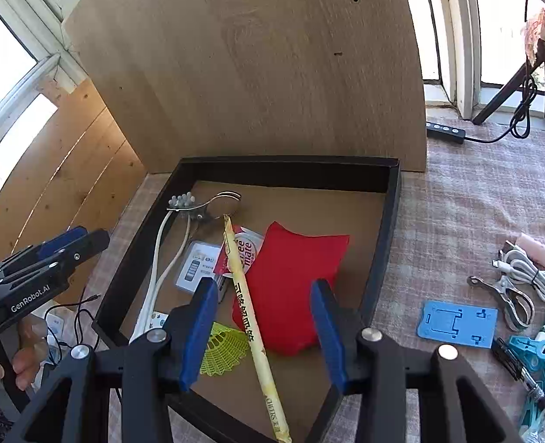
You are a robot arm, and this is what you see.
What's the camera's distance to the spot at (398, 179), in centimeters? 25.1 centimetres
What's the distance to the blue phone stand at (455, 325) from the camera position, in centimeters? 18.7 centimetres
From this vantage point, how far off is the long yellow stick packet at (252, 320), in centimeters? 22.6 centimetres
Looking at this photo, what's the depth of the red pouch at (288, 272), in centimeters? 25.1 centimetres
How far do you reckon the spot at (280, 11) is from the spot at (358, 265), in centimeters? 27.8 centimetres
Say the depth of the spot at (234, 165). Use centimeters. 37.8 centimetres
